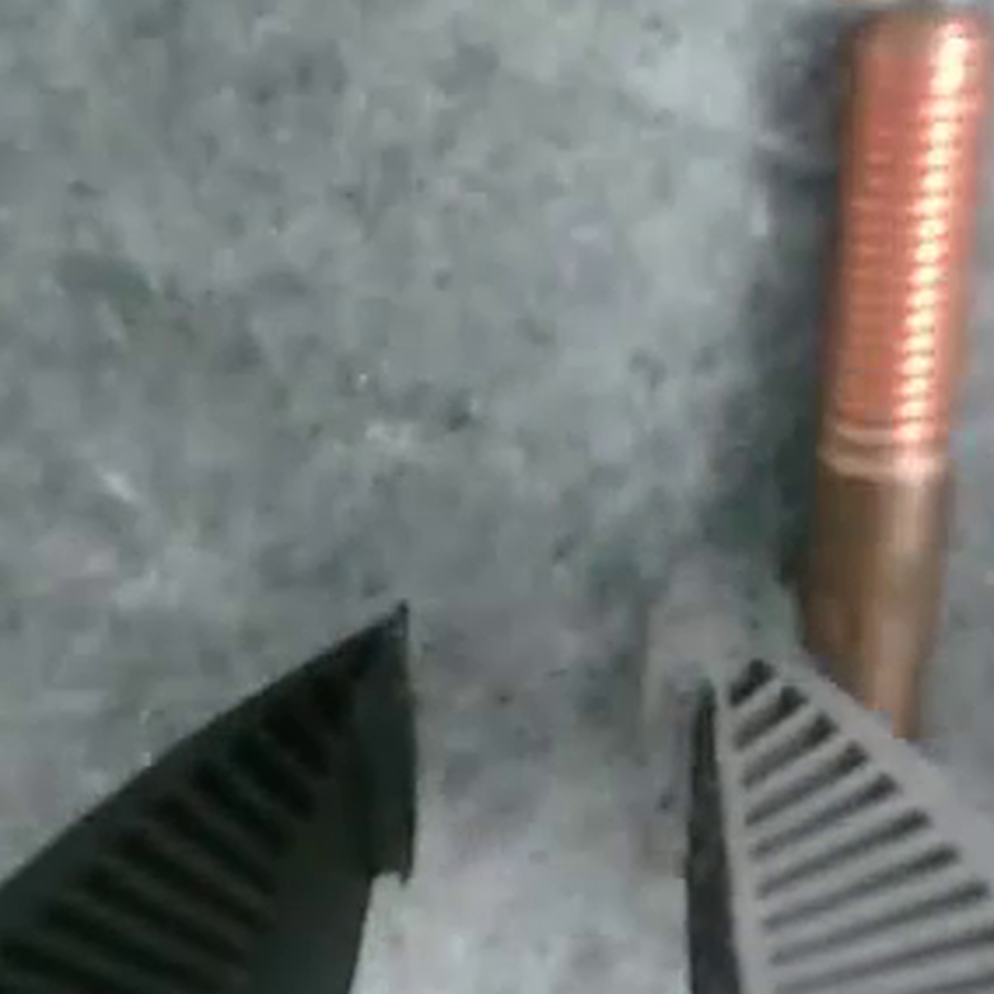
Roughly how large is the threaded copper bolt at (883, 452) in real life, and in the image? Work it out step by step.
Real span ≈ 4.9 cm
Endpoints: (860, 697), (926, 3)
Span in pixels = √((926 - 860)² + (697 - 3)²) = 697 px
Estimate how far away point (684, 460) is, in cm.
11.5
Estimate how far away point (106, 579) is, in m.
0.123
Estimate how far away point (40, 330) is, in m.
0.115
